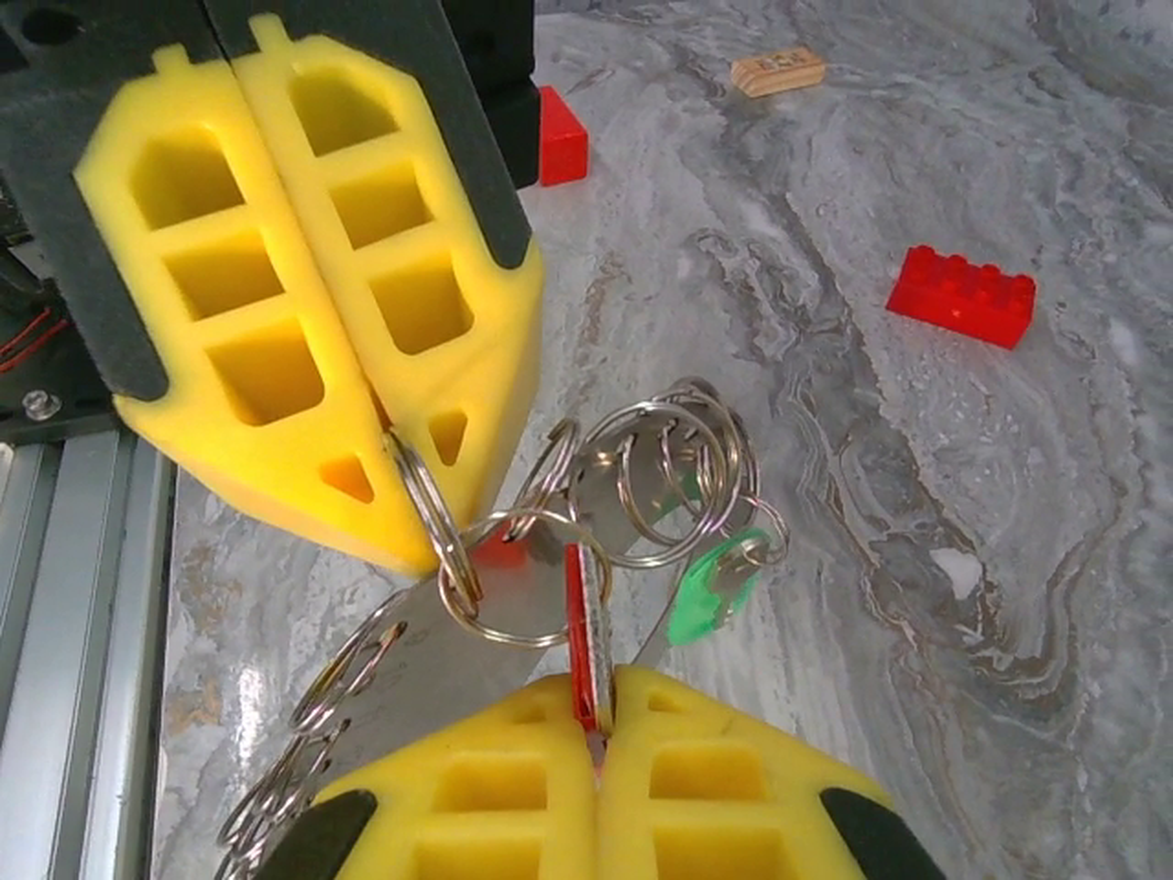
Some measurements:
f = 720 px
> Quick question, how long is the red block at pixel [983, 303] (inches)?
2.5
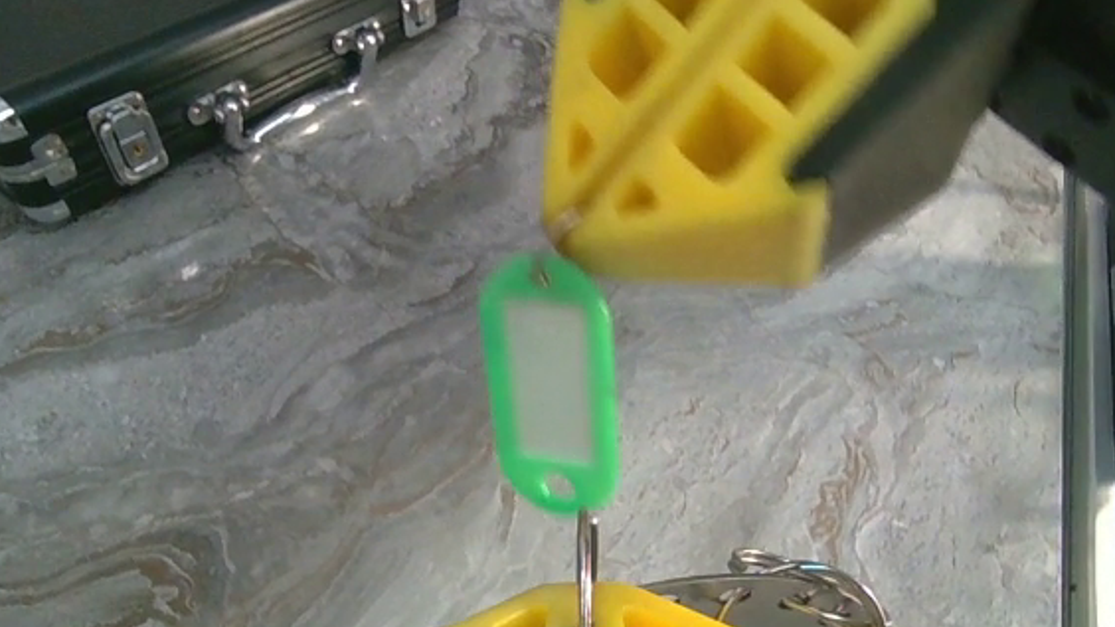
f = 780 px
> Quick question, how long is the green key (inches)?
1.6
